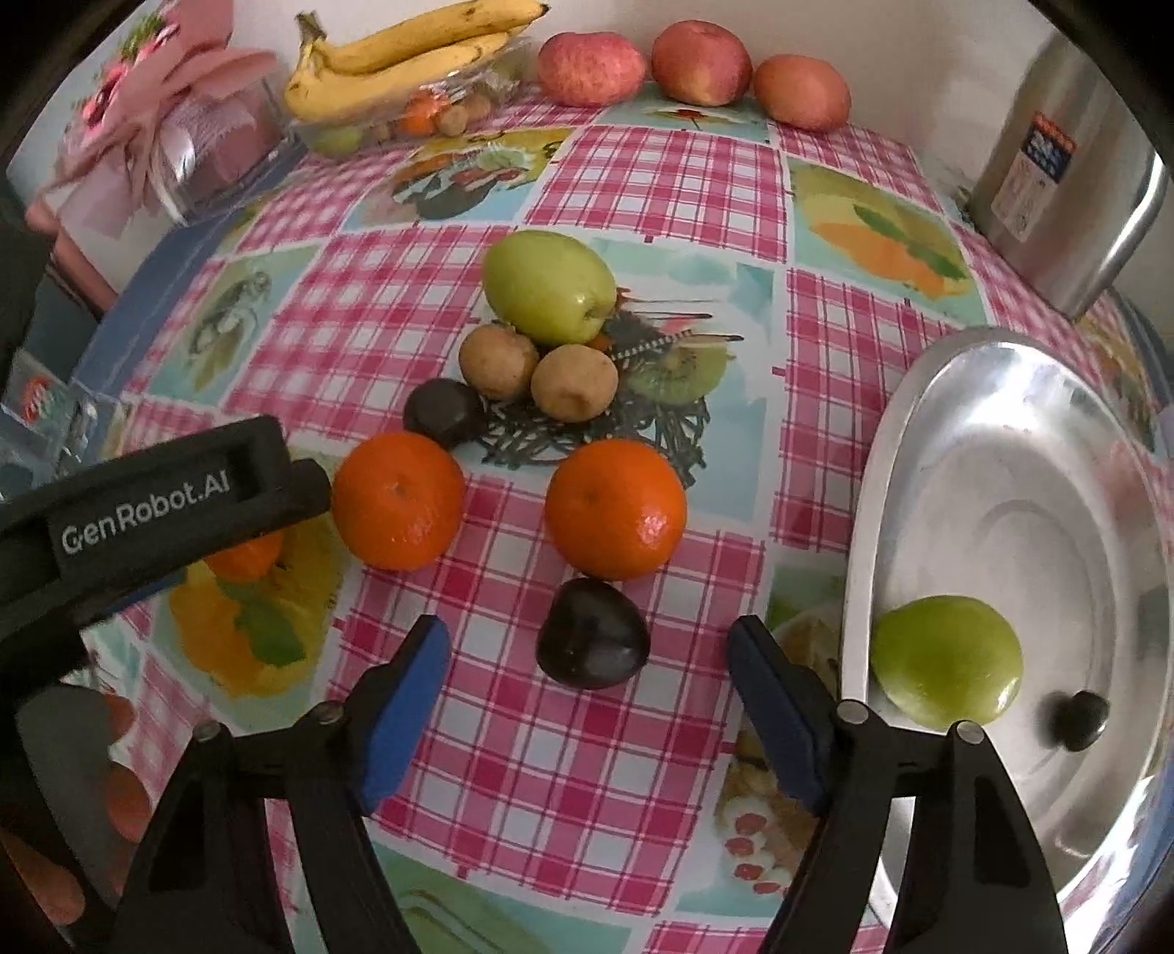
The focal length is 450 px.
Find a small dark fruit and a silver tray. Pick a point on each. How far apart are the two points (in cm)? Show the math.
Small dark fruit: pixel (593, 637), depth ≈ 10.4 cm
Silver tray: pixel (955, 501), depth ≈ 12.3 cm
Difference across the image ≈ 13.6 cm
Depth difference = 12.3 - 10.4 = 1.9 cm
Distance = √(difference across the image² + depth difference²) = √(13.6² + 1.9²) = 13.7 cm
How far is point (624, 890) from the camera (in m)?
0.097
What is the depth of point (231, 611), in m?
0.135
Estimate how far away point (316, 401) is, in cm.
16.1
